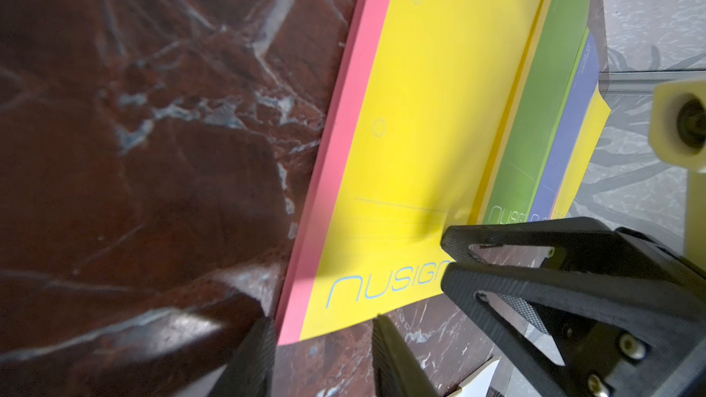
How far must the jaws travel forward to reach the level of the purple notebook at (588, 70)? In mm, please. It's 263 mm.
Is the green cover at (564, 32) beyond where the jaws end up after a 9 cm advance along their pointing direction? Yes
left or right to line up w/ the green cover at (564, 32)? Hmm, right.
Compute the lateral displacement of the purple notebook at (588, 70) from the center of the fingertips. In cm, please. 30.5 cm right.
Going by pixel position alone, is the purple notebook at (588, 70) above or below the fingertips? In the 2D image, the purple notebook at (588, 70) is above the fingertips.
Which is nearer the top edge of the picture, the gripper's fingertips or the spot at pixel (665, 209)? The spot at pixel (665, 209) is nearer the top of the picture than the gripper's fingertips.
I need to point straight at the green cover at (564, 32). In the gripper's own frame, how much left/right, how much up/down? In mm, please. Move 197 mm right and 90 mm up.
